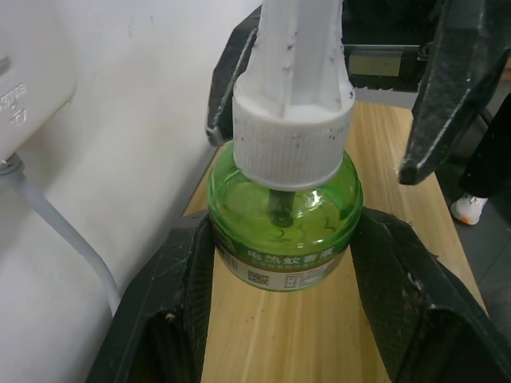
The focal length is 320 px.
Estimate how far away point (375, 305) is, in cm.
7.4
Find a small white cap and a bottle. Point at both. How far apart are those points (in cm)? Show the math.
Small white cap: pixel (293, 100), depth: about 5.7 cm
Bottle: pixel (284, 189), depth: about 6.7 cm
Offset across the image: about 1.6 cm
Depth offset = 6.7 - 5.7 = 1.0 cm
Straight-line distance = sqrt(offset across the image^2 + depth offset^2) = sqrt(1.6^2 + 1.0^2) = 1.9 cm
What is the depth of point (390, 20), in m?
0.104
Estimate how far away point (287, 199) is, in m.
0.070
